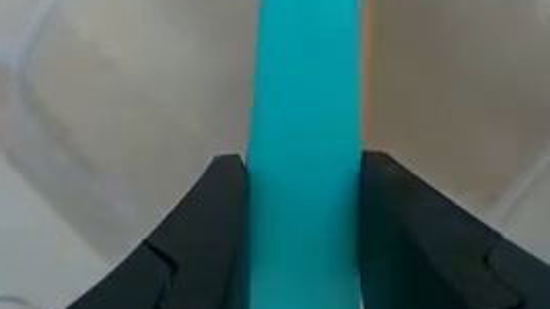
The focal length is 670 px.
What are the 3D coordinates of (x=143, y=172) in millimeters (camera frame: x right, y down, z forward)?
(-34, 4, 174)

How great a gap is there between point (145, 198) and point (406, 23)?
79mm

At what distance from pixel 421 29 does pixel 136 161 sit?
3.08 inches

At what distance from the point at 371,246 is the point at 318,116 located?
0.020 metres

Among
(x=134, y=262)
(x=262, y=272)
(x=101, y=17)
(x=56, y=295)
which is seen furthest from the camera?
(x=56, y=295)

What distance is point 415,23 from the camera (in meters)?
0.149

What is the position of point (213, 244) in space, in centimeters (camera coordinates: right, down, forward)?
(-0.7, 1.0, 7.7)

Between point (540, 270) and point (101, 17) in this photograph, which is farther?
point (101, 17)

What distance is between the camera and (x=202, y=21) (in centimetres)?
16.1

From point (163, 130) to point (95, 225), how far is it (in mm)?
33

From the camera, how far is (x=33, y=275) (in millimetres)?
189

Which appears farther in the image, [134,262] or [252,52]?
[252,52]

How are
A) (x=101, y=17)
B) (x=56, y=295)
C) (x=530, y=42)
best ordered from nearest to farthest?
(x=530, y=42) < (x=101, y=17) < (x=56, y=295)

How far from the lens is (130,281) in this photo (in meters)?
0.068

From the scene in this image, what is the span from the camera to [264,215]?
98mm

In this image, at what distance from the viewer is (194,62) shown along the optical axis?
16.4cm

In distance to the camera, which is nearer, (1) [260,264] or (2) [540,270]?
(2) [540,270]

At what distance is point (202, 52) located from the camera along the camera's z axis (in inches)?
6.41

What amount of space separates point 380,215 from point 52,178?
0.115 metres

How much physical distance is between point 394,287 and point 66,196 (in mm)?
114

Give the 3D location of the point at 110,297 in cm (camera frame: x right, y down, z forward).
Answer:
(-1.6, 1.3, 6.5)

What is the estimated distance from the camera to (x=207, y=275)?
0.070 metres

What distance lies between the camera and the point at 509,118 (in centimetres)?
14.9
